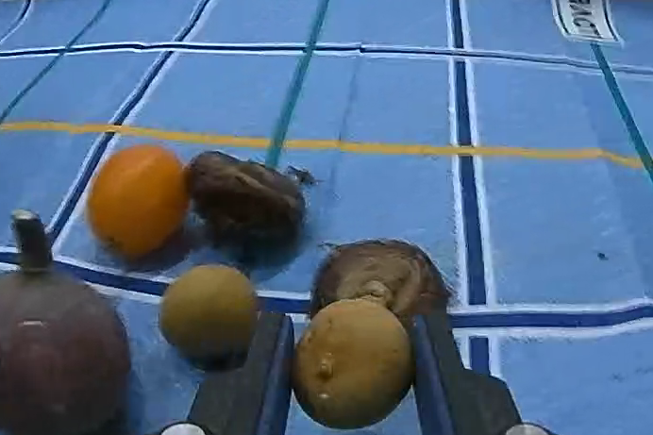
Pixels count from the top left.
Seen from the reverse side of a transparent slide of this photo, which side of the orange near x=139, y=194 is the small greenish-brown fruit near x=353, y=360 on: left or right? Answer: Left.
Would cropping away the right half of this picture keep the orange near x=139, y=194 in view? Answer: Yes.
On a slide of this picture viewed from its reverse side, which way from the dark wrinkled fruit near x=248, y=203 is the small greenish-brown fruit near x=353, y=360, right or left? Answer: Left.
If an ultrasonic sensor beside the lens pinged both, which echo would return first: the small greenish-brown fruit near x=353, y=360 or the orange near x=139, y=194? Answer: The small greenish-brown fruit.
Does the dark wrinkled fruit near x=248, y=203 fail to be farther from the camera than the small greenish-brown fruit near x=353, y=360? Answer: No.
